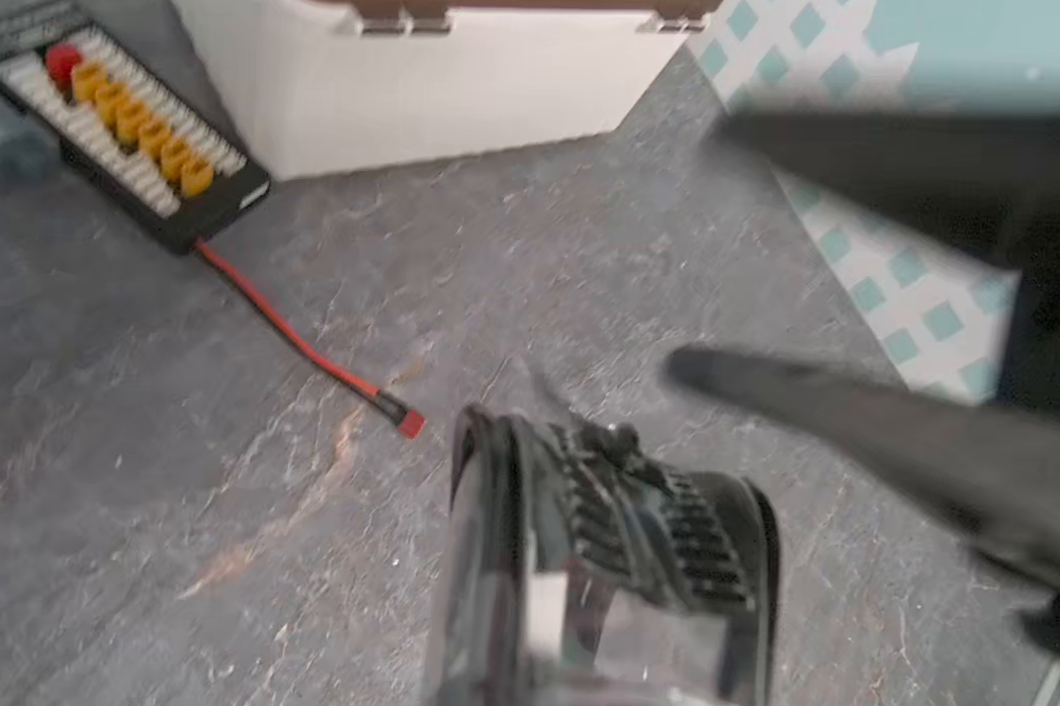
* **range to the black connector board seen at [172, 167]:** 36.1cm
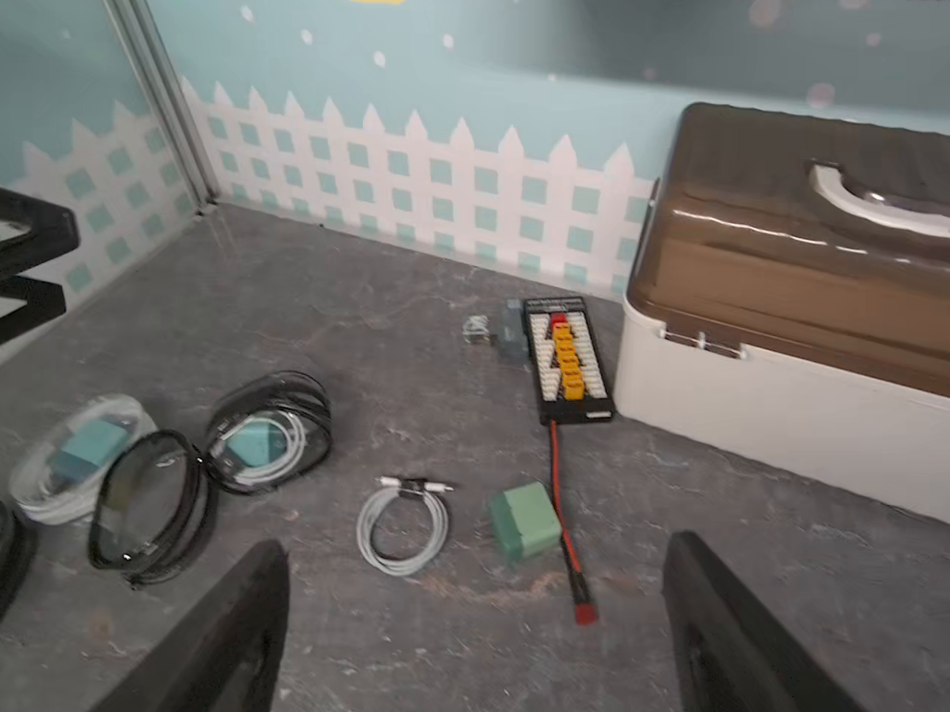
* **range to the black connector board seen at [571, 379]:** 46.1cm
